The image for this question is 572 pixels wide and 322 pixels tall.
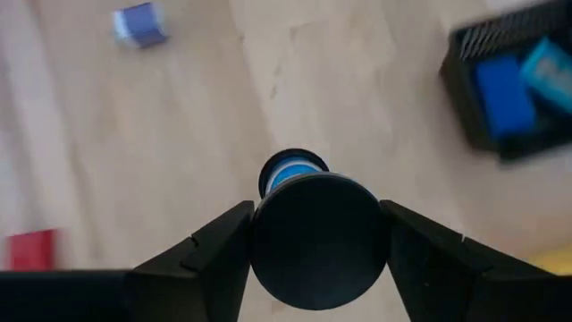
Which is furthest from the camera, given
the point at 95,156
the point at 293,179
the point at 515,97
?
the point at 95,156

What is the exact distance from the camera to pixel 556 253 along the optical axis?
250 mm

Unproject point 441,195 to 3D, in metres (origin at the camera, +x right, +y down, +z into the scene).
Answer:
(0.141, 0.030, 0.261)

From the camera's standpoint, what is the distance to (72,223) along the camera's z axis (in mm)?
274

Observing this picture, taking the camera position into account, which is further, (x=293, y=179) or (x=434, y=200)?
(x=434, y=200)

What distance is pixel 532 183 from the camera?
25.8cm

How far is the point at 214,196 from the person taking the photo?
27.0 centimetres

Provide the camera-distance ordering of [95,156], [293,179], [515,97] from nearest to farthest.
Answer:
[293,179]
[515,97]
[95,156]

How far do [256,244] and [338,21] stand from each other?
255 millimetres

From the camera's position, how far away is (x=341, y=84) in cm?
27.4

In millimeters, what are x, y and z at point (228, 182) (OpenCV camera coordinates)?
(-55, 19, 271)

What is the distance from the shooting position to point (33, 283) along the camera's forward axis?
35 millimetres

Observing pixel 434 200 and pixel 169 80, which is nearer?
pixel 434 200

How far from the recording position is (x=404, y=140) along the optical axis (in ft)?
0.875

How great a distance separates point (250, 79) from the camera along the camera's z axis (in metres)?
0.278

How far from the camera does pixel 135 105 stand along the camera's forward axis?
0.281 m

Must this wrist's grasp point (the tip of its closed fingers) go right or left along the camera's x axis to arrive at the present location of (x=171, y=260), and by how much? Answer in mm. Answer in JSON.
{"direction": "left", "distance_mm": 36}

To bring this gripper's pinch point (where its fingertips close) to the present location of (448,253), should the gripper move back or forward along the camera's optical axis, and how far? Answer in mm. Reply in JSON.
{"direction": "back", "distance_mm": 43}

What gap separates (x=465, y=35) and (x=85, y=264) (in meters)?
0.385

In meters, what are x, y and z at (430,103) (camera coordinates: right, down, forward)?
(0.134, -0.055, 0.269)

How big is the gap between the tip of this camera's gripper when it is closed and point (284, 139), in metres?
0.168

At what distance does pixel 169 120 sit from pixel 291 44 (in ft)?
0.457

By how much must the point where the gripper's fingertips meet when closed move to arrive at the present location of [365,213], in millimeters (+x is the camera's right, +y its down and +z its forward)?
(15, -2, -16)

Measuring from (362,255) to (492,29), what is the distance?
23.3 cm

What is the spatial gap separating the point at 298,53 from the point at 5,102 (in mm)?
297

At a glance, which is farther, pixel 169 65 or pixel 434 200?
pixel 169 65

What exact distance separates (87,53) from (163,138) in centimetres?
12.0
